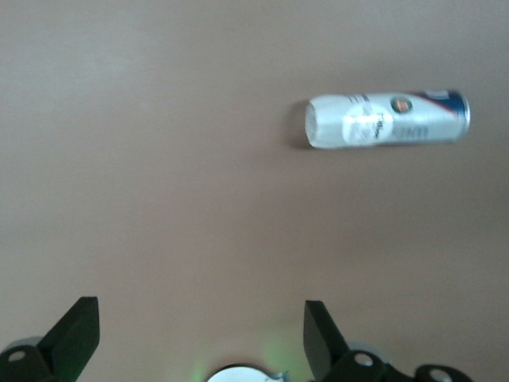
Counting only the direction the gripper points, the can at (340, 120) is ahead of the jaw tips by 32.3 cm.
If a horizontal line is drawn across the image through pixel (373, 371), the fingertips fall above it.
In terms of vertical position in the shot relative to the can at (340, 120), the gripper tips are further down.
